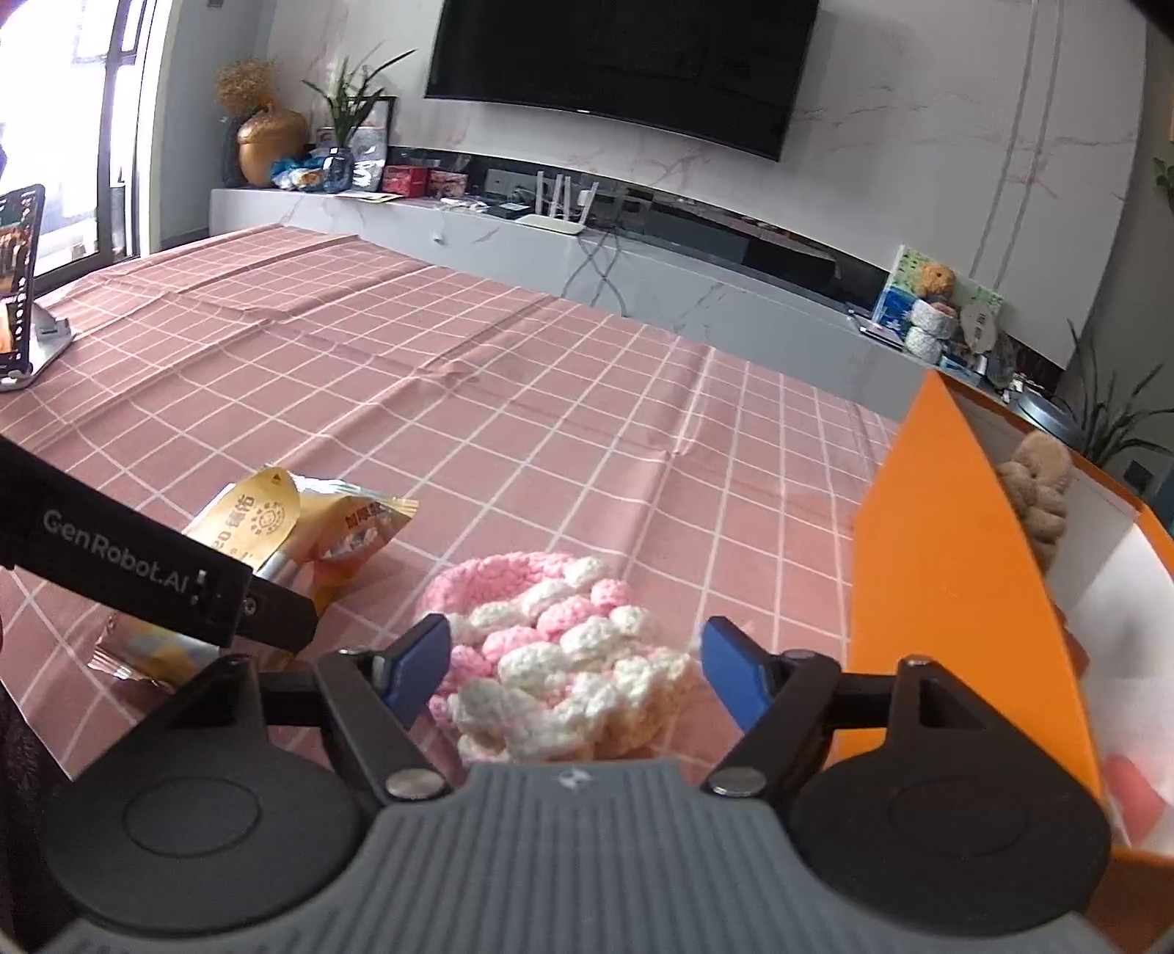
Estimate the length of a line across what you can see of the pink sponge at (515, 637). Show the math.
Real span ≈ 1.9 cm
Edge pixels: (482, 655), (534, 628)
Apparent span = √((534 − 482)² + (655 − 628)²) = 59 px
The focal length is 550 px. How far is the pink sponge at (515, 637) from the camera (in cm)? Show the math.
Depth = focal length × real span ÷ apparent span = 550 × 1.9 ÷ 59 = 17.7 cm
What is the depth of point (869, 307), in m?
1.496
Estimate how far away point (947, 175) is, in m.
1.159
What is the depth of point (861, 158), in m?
1.247
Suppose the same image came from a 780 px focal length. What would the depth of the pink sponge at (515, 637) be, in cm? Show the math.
Depth = focal length × real span ÷ apparent span = 780 × 1.9 ÷ 59 = 25.1 cm
